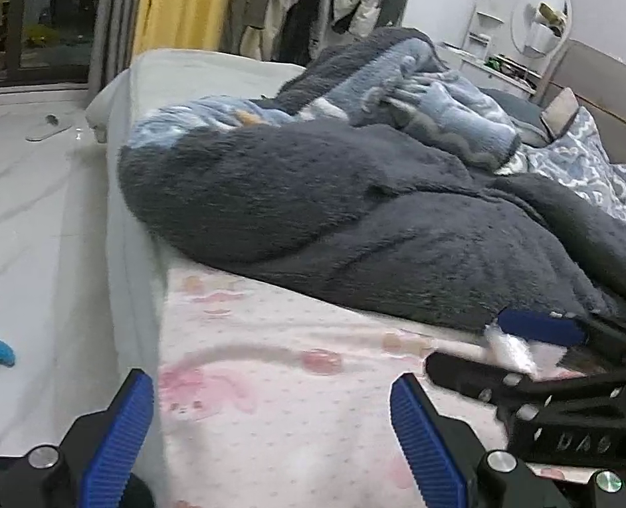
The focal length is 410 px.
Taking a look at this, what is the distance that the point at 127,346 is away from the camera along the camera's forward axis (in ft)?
1.17

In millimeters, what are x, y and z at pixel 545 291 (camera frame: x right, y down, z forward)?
(230, 34, 356)

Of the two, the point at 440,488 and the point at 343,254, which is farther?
the point at 343,254

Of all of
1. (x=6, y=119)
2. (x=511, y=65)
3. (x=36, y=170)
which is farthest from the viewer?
(x=511, y=65)

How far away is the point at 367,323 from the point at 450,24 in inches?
102.54

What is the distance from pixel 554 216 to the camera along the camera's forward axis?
45.9 cm

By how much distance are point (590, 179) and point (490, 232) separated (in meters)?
0.76

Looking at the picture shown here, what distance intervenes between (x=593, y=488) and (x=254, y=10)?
190.2 centimetres

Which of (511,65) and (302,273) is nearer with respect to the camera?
(302,273)

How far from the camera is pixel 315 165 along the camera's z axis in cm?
31.6

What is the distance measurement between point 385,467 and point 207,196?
8.86 inches

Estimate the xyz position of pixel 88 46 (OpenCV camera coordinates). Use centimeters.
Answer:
(-117.5, -114.7, 175.7)

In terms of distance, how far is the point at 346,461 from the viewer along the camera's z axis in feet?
0.72

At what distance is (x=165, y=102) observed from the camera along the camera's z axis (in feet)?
2.21

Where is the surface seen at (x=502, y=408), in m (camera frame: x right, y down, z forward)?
(0.073, 0.057, 0.136)

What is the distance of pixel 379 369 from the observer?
0.28 meters

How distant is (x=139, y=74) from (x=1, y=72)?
62.41 inches

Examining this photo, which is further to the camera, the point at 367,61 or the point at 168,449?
the point at 367,61

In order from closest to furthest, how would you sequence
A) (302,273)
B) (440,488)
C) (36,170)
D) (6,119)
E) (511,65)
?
1. (440,488)
2. (302,273)
3. (36,170)
4. (6,119)
5. (511,65)

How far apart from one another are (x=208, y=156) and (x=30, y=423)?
600 mm

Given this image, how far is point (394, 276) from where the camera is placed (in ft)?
1.11

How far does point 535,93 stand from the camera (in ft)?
6.00

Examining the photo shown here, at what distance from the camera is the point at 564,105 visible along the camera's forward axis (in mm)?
1454
